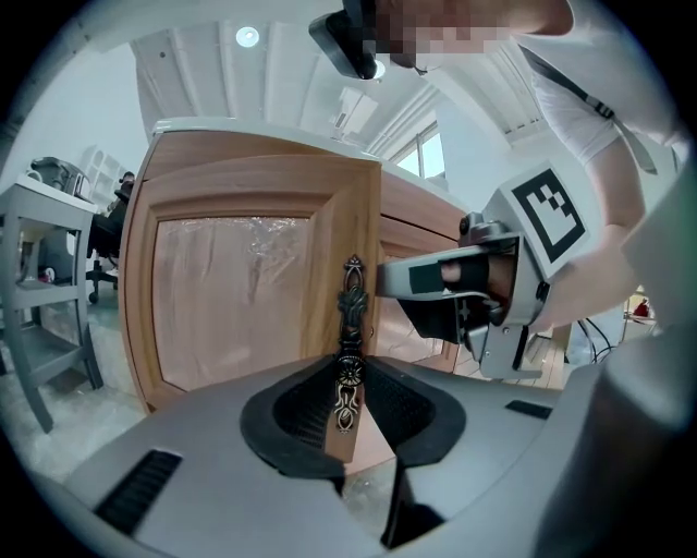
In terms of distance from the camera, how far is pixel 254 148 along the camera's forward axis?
0.116m

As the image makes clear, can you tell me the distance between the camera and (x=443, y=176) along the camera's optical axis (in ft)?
10.352

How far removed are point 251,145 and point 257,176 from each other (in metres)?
0.040

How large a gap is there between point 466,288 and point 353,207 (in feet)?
0.364

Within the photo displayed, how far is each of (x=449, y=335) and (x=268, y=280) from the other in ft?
0.598

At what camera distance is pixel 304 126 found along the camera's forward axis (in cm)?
506.5

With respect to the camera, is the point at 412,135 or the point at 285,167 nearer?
the point at 285,167

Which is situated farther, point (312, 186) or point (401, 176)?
point (401, 176)

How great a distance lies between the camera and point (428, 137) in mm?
3595

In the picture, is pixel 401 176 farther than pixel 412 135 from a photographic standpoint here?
No

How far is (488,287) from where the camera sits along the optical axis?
4.48 inches

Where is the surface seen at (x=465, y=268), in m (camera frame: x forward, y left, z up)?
(0.116, -0.093, 0.007)

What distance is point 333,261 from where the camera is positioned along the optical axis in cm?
11.9

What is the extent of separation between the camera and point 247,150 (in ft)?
0.377

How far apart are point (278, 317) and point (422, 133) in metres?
6.096

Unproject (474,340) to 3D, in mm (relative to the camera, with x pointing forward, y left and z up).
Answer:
(123, -113, -57)

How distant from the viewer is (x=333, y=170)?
0.119m

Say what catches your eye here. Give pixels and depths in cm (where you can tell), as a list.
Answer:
- ornate dark metal handle (352, 300)
- wooden cabinet door (251, 294): 13.1 cm
